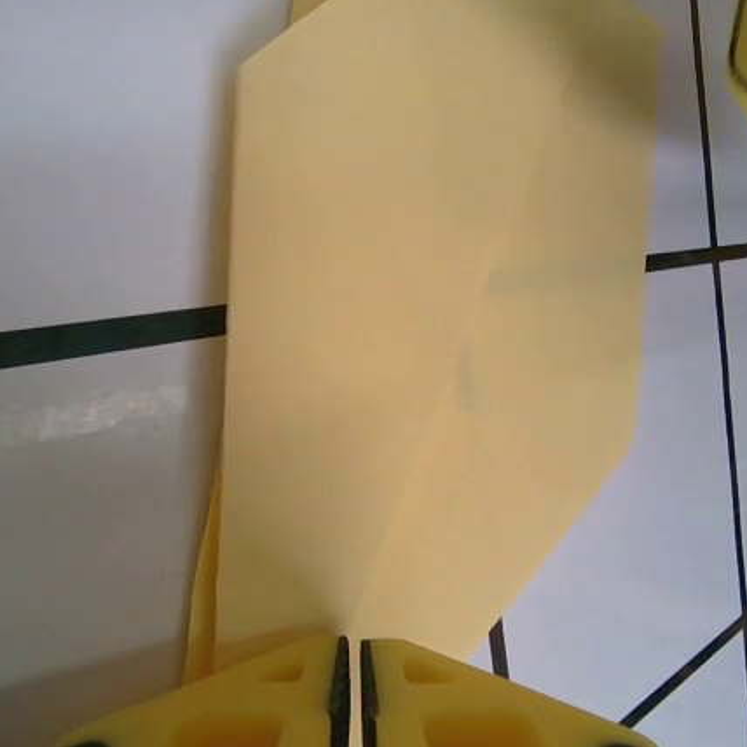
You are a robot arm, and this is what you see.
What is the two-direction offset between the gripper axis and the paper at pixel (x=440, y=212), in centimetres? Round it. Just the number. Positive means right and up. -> 1, 5
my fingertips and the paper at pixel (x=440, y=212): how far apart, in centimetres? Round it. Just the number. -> 7
